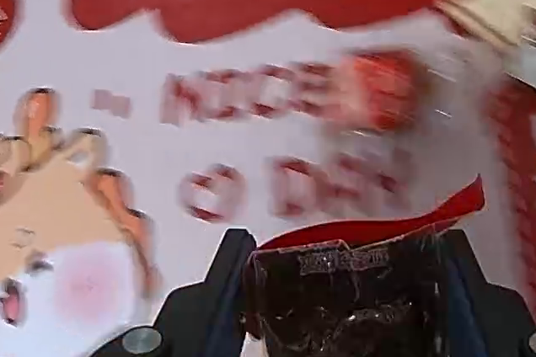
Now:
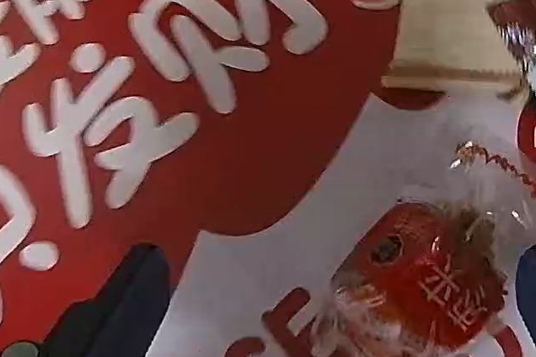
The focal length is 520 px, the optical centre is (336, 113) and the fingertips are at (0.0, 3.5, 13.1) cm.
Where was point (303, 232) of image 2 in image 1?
[350, 43]
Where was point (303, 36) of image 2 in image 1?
out of view
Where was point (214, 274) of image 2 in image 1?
[290, 31]
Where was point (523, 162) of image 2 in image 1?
[485, 93]
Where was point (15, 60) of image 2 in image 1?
out of view
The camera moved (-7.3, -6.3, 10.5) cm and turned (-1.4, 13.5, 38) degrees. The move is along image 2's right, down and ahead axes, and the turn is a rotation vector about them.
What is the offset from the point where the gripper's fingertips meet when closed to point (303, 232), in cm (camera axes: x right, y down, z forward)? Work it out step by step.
In image 1: (350, 43)
Lens distortion: small
With the camera's turn undone = (350, 43) rotated by (1.4, -13.5, -38) degrees = (182, 75)
Shift in y = 75 - 232 = -157 px
Pixels from centre = 75 - 113 = -38 px
Depth = (focal length × move down - pixels from centre × move ahead) / shift = (520 × (-6.3) - (-38) × 10.5) / (-157) = (-3276 - (-399)) / (-157) = -2877 / (-157) = 18.3 cm
Right of the camera = (x - centre x) × depth / focal length = (303 - 336) × 18.3 / 520 = -1.2 cm
Down from the camera = (y - centre y) × depth / focal length = (232 - 113) × 18.3 / 520 = 4.2 cm
From the fingertips = (right, down, depth) - fingertips = (-1.2, 4.2, 18.3) - (0.0, 3.5, 13.1) = (-1.2, 0.7, 5.2) cm
Would the fingertips close on that exact spot? no
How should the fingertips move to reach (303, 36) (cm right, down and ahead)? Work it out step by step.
In image 1: out of view, so can't triangulate
Depth ≈ 21.3 cm
Right of the camera = (x - centre x) × depth / focal length = (303 - 336) × 21.3 / 520 = -1.4 cm
Down from the camera = (y - centre y) × depth / focal length = (36 - 113) × 21.3 / 520 = -3.2 cm
From the fingertips = (right, down, depth) - fingertips = (-1.4, -3.2, 21.3) - (0.0, 3.5, 13.1) = (-1.4, -6.7, 8.2) cm
Would the fingertips close on that exact spot? no
